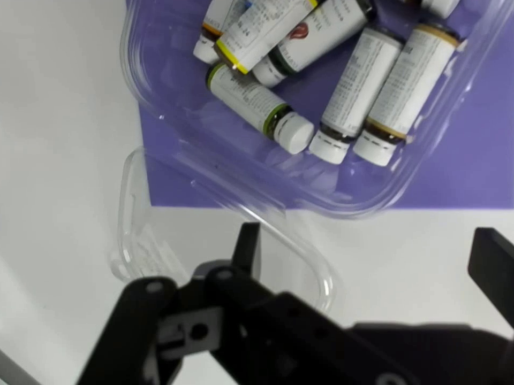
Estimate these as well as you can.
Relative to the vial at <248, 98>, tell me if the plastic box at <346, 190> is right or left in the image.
right
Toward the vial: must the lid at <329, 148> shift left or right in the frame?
left
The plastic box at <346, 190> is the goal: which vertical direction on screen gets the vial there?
down
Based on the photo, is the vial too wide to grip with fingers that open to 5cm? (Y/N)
N
